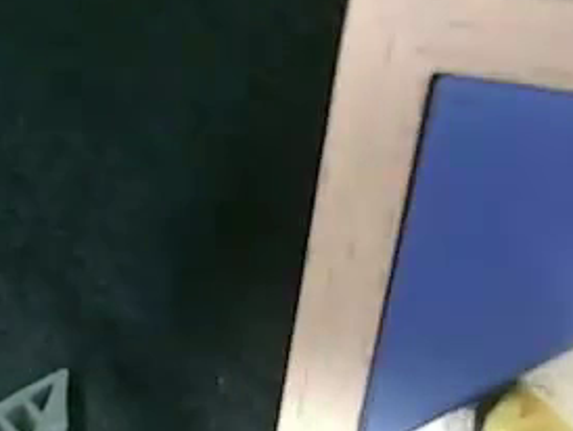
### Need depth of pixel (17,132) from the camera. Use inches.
4.8

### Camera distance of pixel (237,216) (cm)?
12.3

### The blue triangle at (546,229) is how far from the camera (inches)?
4.4

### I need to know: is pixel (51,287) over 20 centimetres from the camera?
no

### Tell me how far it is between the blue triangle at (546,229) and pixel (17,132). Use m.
0.066

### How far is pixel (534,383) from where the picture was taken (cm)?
12.6

